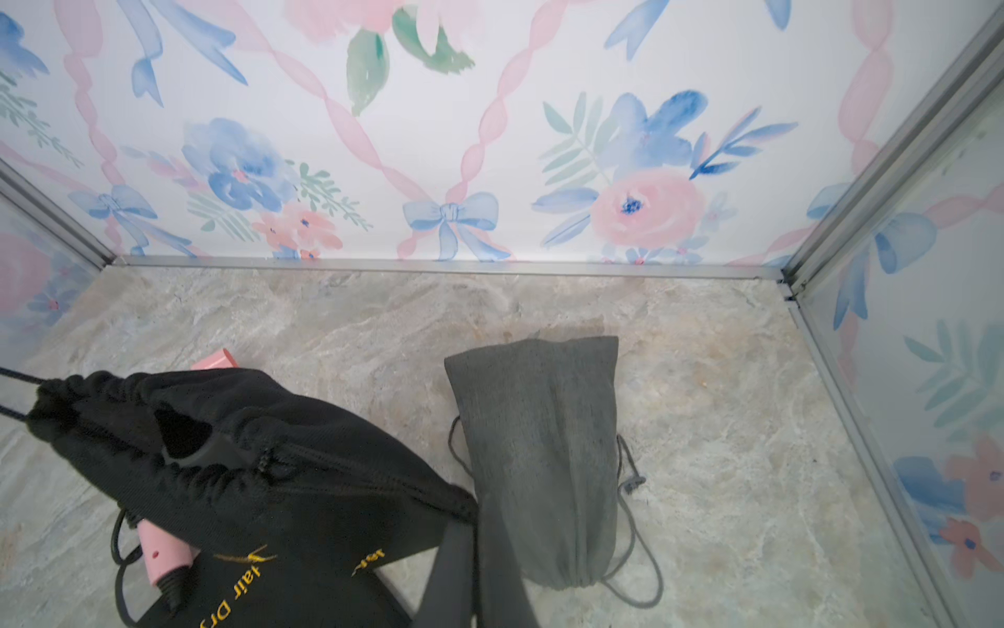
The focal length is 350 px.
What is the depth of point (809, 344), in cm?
47.1
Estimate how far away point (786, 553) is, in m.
0.344
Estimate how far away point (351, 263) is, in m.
0.572
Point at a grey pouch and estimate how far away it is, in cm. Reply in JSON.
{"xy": [537, 435], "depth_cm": 35.4}
